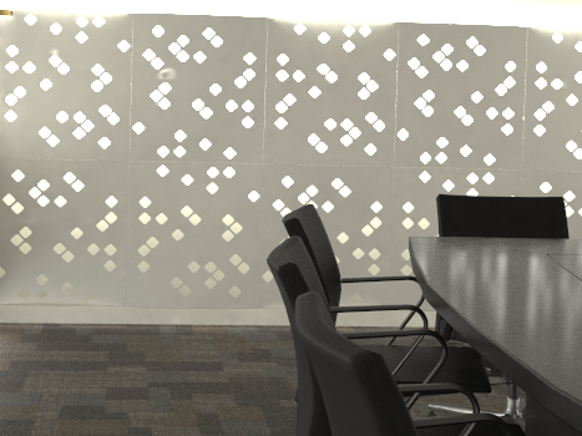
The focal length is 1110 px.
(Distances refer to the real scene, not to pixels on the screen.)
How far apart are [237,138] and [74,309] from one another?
3.54 ft

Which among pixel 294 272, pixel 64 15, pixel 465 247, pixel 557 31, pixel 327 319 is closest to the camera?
pixel 327 319

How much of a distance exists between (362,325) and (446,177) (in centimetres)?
80

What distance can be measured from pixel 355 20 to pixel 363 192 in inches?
30.4

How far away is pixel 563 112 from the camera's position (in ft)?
16.8

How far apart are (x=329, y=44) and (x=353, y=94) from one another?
248 mm

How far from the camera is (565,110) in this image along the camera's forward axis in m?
5.12

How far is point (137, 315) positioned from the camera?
5065mm

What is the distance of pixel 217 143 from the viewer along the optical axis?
491 centimetres

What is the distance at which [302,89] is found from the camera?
4927 millimetres

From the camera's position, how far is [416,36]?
4972mm

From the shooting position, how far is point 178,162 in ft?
16.1

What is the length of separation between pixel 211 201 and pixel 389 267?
87 cm

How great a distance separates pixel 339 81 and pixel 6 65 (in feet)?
4.90

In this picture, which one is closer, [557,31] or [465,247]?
[465,247]

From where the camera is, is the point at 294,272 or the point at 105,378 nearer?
the point at 294,272

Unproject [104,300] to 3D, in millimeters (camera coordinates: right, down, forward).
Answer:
(-832, 368, 4904)

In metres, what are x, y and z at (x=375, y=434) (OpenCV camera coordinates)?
(0.09, 0.24, 1.27)

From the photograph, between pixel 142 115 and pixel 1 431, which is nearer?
pixel 1 431

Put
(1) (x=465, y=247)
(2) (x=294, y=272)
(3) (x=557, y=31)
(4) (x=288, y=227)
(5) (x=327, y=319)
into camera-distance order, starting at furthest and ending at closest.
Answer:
(3) (x=557, y=31)
(1) (x=465, y=247)
(4) (x=288, y=227)
(2) (x=294, y=272)
(5) (x=327, y=319)

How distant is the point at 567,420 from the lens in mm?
1500

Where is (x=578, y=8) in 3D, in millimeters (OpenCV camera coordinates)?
(1348, -987, 5227)
